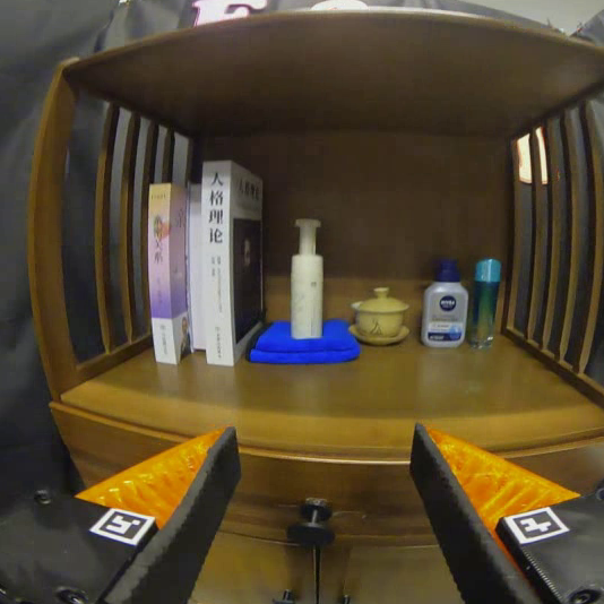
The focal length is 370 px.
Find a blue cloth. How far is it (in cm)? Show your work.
Location: (281, 347)
Opposite edges: (255, 344), (356, 340)
Size in the image = sqrt((356 - 255)^2 + (344 - 340)^2) = 101 px
Actual size: about 12.0 cm
Distance from the camera = focal length * actual size / size in the image = 370 * 12.0 / 101 = 44.0 cm
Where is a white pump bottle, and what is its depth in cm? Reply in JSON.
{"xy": [305, 276], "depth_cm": 47.8}
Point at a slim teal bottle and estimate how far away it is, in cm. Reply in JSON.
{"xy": [486, 270], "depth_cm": 47.1}
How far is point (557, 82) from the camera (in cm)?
27.1
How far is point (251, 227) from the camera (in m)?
0.478
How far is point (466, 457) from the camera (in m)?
0.112
